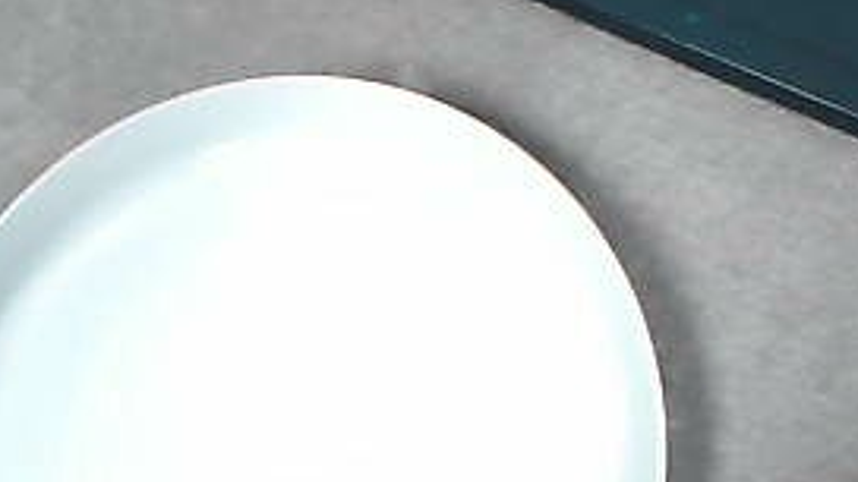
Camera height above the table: 326 millimetres
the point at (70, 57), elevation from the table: 0 millimetres
